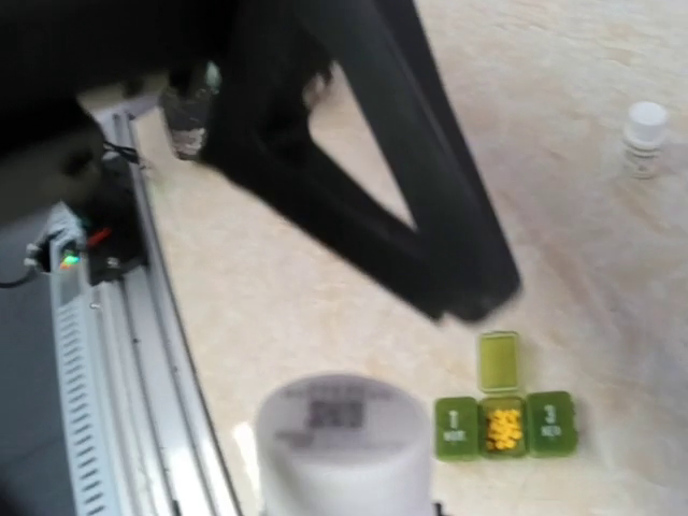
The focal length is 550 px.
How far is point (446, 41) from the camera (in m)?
0.611
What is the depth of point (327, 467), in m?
0.064
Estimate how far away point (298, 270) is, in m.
0.471
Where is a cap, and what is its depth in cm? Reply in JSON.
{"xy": [345, 441], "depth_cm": 6.9}
